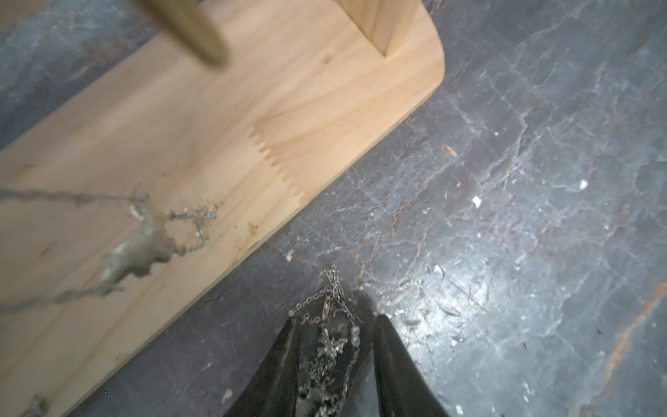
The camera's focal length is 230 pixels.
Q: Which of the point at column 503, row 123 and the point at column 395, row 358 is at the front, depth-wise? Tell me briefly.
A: I'd say the point at column 395, row 358.
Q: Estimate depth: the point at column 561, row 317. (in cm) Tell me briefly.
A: Roughly 10.4 centimetres from the viewpoint.
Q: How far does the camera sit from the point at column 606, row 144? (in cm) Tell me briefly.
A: 11.3 centimetres.
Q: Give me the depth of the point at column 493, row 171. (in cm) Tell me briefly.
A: 10.9 centimetres from the camera.
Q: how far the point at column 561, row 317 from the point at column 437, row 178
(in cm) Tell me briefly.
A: approx 8.0 centimetres
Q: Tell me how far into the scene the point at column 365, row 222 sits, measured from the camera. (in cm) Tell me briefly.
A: It's about 10.4 centimetres away.
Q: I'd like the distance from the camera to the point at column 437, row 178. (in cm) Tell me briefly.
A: It's 10.7 centimetres away.
